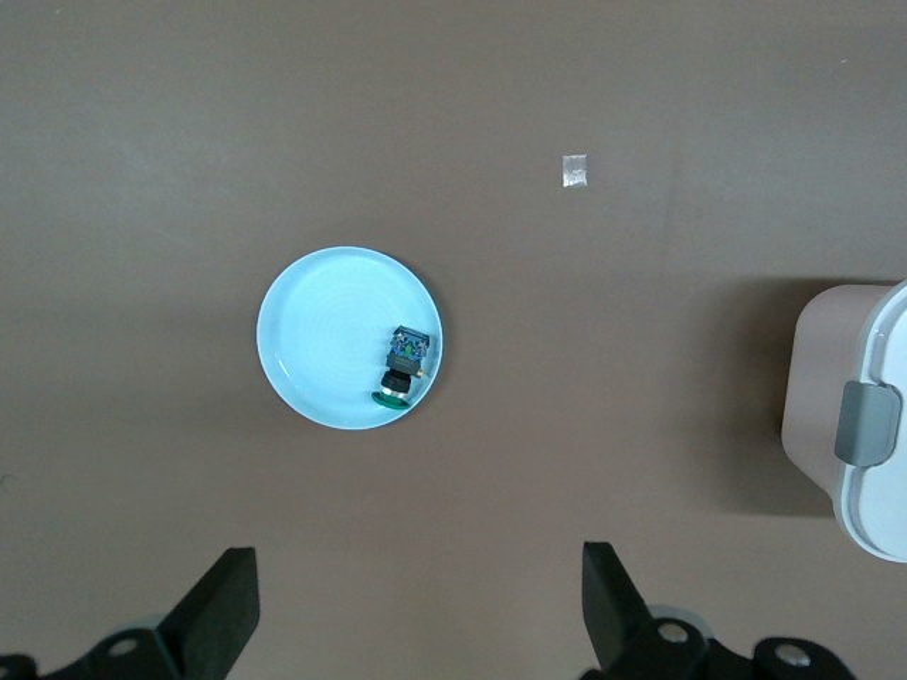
How far is the small white scrap located at (574,163) from the fingertips, broken down into sideways, up-down and forward-back? Report lengths in cm.

right by 12.1 centimetres; up by 20.5 centimetres; forward by 38.1 centimetres

How far across, left or right, is the light blue plate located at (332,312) from the jaws? Report lengths in cm.

left by 11.7 centimetres

wrist cam: the light blue plate above or below the jaws' center line, how far
Report lengths in cm.

up by 6.2 centimetres

Please estimate how far the light blue plate lies ahead of the gripper tips along its pointing axis. Report lengths in cm.

39.6 centimetres

